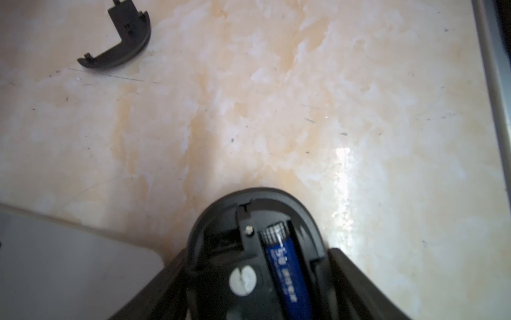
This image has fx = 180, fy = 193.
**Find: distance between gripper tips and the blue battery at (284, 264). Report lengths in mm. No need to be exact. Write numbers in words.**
twenty-eight millimetres

